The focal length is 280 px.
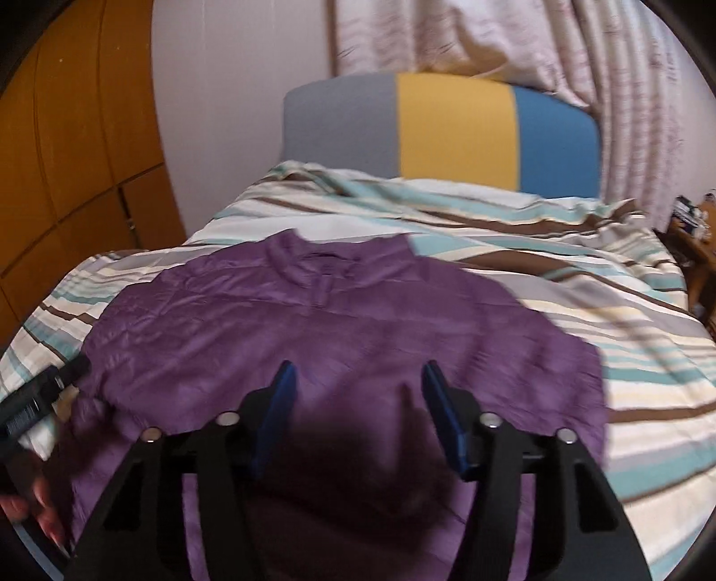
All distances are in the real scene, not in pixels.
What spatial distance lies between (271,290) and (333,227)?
0.226 m

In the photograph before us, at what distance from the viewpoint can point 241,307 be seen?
0.260 metres

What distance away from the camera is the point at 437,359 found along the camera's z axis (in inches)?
7.98

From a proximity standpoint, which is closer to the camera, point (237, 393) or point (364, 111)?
point (237, 393)

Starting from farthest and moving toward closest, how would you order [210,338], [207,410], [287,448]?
[210,338]
[207,410]
[287,448]

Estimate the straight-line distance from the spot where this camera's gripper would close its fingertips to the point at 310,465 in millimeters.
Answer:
67

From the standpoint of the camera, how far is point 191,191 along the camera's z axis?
4.246 feet

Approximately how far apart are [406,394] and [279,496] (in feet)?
0.344

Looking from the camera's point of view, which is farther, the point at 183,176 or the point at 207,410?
the point at 183,176

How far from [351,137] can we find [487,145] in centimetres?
41.9

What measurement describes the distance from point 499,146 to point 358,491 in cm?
90.3

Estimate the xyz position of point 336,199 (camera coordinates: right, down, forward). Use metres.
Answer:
(-0.053, -0.241, 0.635)

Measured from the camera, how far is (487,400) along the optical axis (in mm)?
167

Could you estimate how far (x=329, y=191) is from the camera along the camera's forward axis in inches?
28.88

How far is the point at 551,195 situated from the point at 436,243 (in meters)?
0.661

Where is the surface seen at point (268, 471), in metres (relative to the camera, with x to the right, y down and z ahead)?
(-0.053, 0.101, 0.133)

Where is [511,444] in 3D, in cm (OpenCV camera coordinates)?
(4.3, 4.1, 6.1)

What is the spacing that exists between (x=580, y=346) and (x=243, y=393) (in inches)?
11.08

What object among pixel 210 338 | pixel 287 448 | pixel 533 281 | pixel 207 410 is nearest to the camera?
pixel 287 448

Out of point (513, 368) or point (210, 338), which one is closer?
point (513, 368)

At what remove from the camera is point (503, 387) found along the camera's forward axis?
171 millimetres

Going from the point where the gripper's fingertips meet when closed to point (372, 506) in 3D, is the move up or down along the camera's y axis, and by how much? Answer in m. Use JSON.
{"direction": "down", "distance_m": 0.074}

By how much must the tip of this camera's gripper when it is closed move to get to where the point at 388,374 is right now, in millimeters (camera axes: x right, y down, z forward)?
(21, 18, 65)

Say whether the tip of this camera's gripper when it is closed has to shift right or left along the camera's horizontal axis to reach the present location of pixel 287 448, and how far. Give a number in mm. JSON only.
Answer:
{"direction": "left", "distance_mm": 44}

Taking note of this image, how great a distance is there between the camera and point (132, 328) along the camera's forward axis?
0.737 ft

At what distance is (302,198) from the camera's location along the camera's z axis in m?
0.631

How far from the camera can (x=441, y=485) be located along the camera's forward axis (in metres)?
0.124
